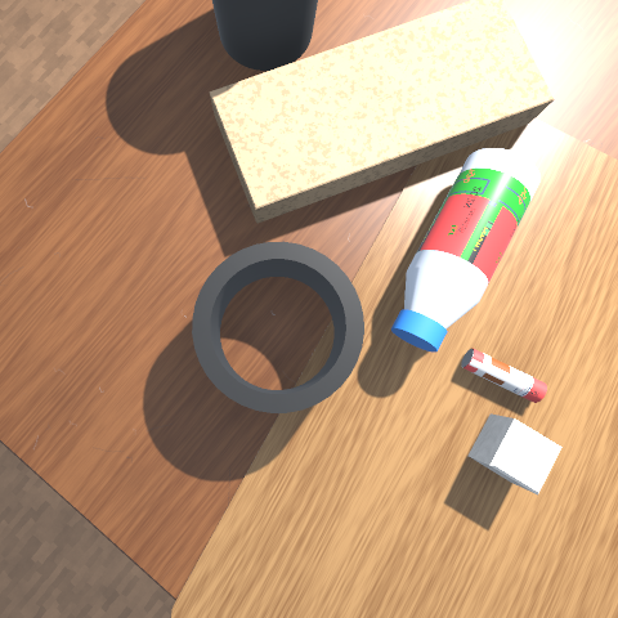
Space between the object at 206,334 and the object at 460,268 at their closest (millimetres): 22 millimetres
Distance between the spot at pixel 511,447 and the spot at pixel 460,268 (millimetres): 107 millimetres
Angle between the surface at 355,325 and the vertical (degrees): 90 deg
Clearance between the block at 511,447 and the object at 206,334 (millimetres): 97 millimetres
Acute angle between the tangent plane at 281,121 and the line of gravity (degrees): 90 deg
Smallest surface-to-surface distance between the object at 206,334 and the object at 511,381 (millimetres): 74 millimetres
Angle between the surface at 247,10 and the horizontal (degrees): 88 deg
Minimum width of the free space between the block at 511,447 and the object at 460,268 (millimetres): 57 millimetres
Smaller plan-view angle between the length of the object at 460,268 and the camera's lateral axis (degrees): 61 deg
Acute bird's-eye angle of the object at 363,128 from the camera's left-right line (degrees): 22 deg
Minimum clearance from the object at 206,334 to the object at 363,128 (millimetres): 28 millimetres
